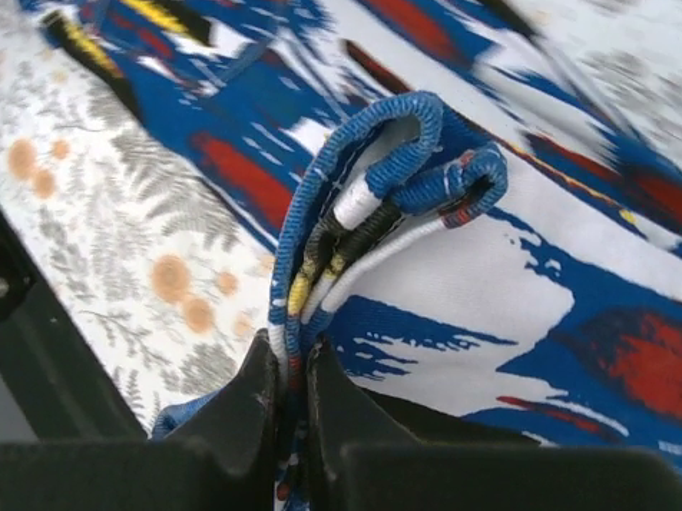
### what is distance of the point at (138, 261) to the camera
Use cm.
Maybe 48.1 centimeters.

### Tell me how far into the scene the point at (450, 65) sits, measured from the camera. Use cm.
It's 37.4 centimeters away.

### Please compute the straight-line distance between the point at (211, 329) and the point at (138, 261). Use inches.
~3.7 inches

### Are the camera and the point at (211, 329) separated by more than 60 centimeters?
no

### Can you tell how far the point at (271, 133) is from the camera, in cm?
The camera is 41.6 centimeters from the point at (271, 133).

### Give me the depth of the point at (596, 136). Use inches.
Around 13.6 inches.

